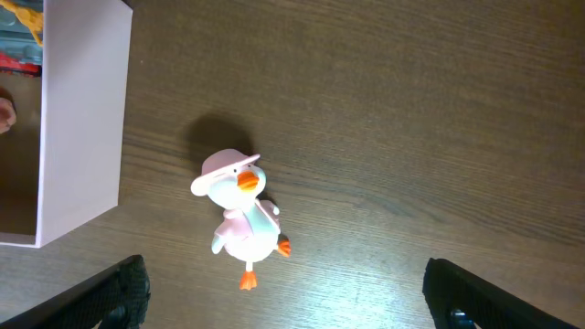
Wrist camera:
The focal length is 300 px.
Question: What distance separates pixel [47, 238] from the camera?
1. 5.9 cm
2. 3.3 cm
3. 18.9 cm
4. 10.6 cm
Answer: 3

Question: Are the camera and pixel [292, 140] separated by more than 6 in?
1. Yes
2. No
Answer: 1

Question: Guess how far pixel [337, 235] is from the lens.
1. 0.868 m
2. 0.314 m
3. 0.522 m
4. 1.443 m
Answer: 2

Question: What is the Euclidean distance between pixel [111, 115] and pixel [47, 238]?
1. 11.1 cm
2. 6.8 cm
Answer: 1

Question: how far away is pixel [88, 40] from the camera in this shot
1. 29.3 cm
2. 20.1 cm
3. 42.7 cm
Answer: 2

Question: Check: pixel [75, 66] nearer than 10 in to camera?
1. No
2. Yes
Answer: 2

